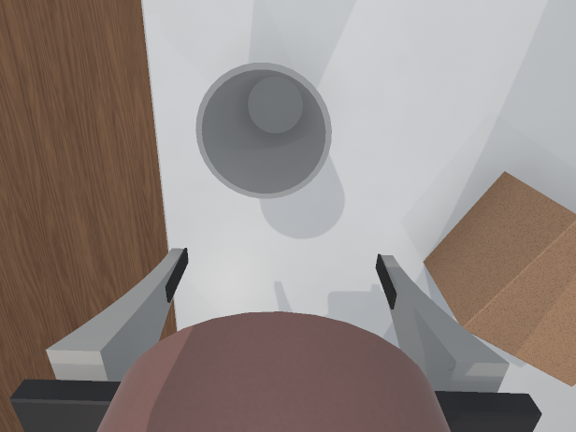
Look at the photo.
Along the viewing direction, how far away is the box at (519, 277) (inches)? Its depth is about 9.1 inches.
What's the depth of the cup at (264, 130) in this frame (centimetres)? 27.7 centimetres, roughly.
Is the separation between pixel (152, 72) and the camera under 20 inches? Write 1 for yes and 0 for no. 1
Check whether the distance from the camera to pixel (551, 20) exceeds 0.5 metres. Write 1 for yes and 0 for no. 0
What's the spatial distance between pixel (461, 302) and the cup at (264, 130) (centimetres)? Roughly 19.6 centimetres.
